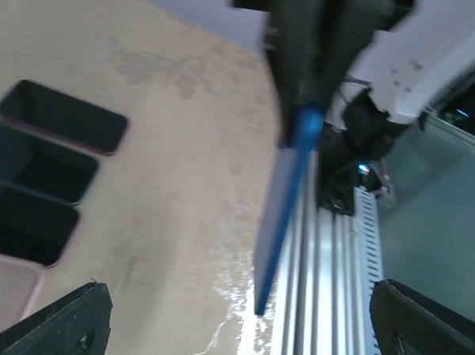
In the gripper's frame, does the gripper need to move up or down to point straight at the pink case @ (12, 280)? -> Down.
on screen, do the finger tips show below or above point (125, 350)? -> Above.
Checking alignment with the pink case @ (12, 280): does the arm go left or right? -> Left.
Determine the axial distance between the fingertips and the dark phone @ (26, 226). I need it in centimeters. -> 19.2 cm.
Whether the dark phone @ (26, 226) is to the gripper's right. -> No.
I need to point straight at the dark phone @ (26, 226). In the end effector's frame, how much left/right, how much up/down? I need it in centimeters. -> Left: 21.6 cm / down: 9.6 cm.
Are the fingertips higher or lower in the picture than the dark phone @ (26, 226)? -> Lower.
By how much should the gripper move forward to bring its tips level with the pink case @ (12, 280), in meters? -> 0.149 m.
